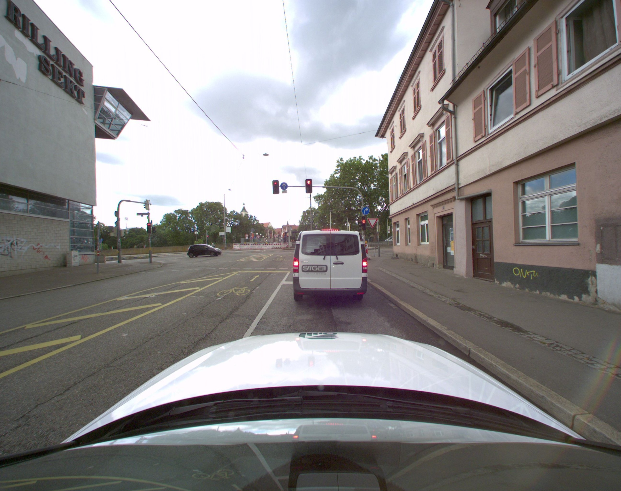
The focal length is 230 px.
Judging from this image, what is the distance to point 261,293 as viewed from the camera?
7092 mm

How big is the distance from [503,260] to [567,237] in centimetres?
186

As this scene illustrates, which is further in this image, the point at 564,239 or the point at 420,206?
the point at 420,206

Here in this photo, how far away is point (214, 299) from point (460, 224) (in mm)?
9353

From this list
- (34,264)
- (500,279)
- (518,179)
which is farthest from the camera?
(34,264)

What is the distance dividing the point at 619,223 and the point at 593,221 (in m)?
0.42

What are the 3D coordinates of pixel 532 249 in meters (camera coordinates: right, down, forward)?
(5.90, 0.16, 6.29)

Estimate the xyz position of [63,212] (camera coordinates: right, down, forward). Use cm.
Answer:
(-1800, -223, 1667)

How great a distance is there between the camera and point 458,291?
22.2 feet

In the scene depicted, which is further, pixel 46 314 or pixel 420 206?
pixel 420 206

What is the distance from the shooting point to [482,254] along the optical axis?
28.0 feet

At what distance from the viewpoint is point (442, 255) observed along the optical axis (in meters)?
11.3

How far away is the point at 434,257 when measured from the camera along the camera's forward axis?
11.8 metres

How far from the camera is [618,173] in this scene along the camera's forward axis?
4.47 meters

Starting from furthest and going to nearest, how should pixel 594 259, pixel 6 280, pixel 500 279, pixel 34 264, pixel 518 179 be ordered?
pixel 34 264, pixel 6 280, pixel 500 279, pixel 518 179, pixel 594 259

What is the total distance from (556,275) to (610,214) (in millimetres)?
1723

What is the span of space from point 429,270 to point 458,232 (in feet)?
7.78

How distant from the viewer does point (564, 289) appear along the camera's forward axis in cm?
549

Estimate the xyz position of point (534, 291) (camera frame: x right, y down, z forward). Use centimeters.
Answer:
(589, 126, 625)

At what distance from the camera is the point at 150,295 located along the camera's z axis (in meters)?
7.00

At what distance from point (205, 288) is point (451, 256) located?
36.2 feet

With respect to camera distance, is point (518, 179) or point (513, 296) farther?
point (518, 179)

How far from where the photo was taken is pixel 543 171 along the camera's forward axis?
19.5 feet
